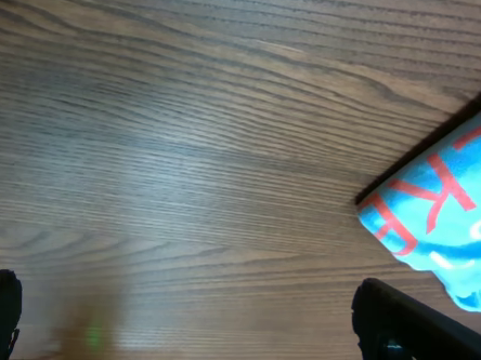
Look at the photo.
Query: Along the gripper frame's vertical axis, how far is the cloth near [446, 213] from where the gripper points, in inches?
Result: Down: 2.8 in.
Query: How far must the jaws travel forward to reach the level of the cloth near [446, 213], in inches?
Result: About 5.6 in.
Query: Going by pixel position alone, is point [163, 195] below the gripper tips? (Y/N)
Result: N.
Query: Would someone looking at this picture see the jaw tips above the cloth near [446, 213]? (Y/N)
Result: N.
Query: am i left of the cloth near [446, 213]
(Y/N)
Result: Y.
